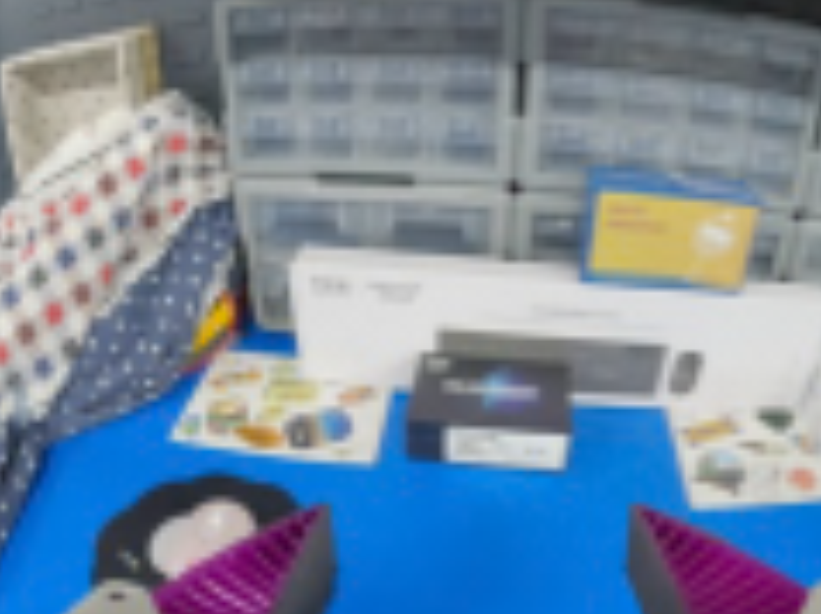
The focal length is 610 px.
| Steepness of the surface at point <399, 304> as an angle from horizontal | 88 degrees |
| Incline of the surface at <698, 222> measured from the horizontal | 87 degrees |
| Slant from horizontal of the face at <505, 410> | 5 degrees |
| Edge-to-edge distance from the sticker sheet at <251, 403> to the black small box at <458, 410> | 3 centimetres |
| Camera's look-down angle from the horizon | 33 degrees |
